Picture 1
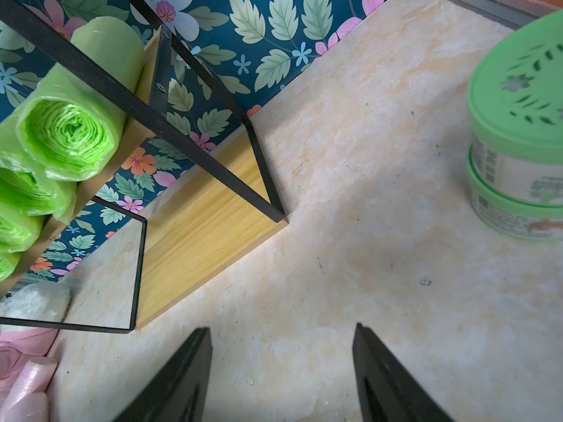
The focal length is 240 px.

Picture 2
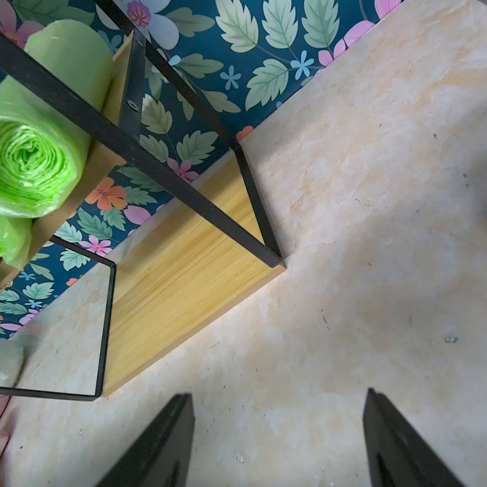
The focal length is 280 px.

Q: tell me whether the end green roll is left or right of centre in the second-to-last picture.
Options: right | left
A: left
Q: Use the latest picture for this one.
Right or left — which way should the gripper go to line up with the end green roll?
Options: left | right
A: left
